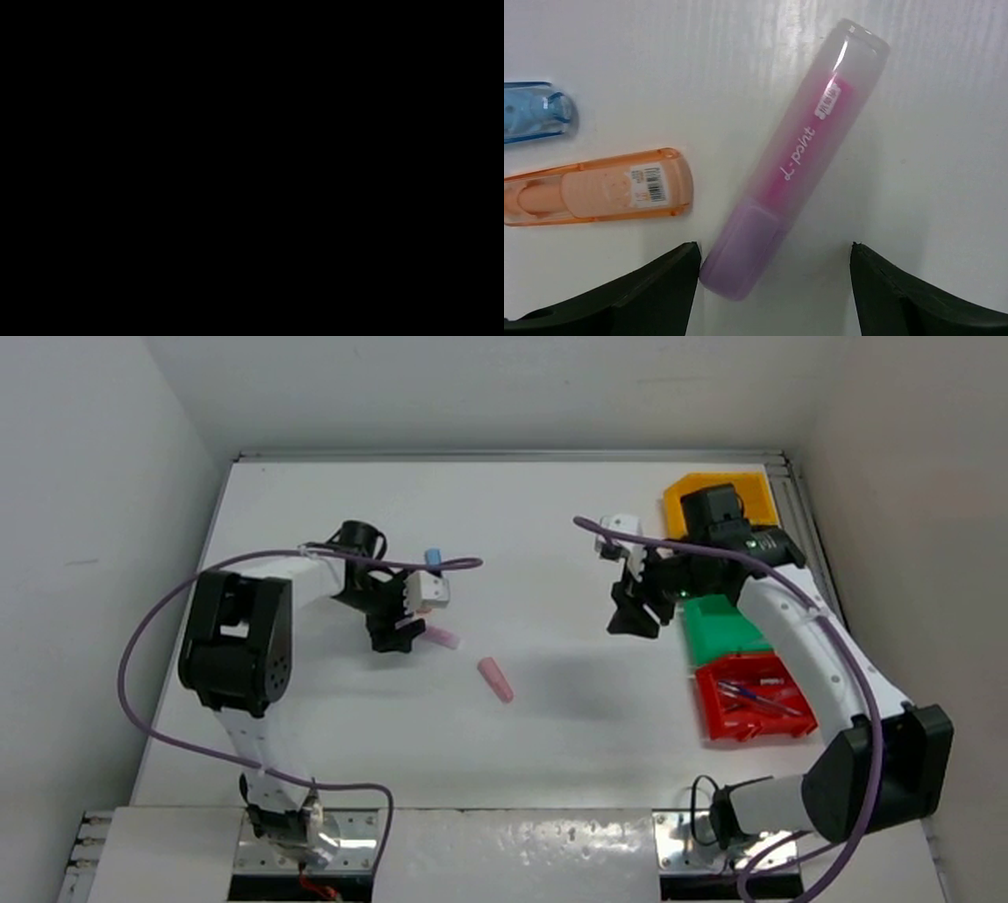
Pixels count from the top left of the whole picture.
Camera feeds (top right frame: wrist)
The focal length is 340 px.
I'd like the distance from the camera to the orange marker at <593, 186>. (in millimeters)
134 mm

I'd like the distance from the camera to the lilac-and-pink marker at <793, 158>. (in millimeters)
131 mm

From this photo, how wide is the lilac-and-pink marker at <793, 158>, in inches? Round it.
1 in

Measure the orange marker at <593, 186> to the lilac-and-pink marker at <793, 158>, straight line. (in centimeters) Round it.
8 cm

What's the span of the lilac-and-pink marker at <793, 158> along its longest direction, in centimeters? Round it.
12 cm

